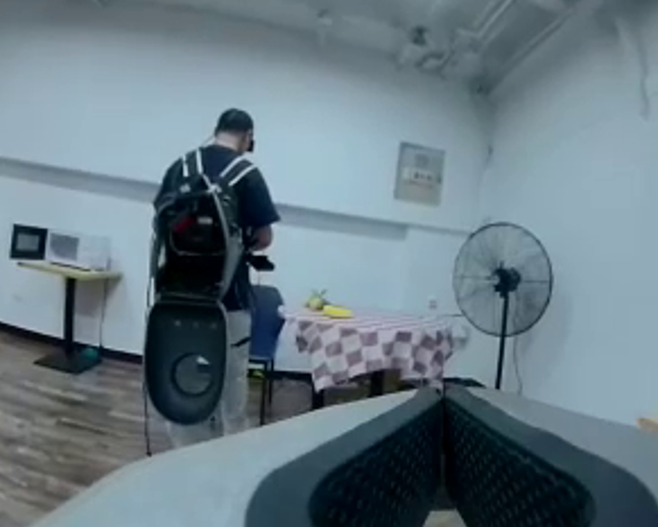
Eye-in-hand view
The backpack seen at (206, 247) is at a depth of 1.28 metres.
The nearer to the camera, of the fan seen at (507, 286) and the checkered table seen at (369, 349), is the checkered table.
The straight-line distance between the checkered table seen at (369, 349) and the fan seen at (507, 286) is 1.14 metres.
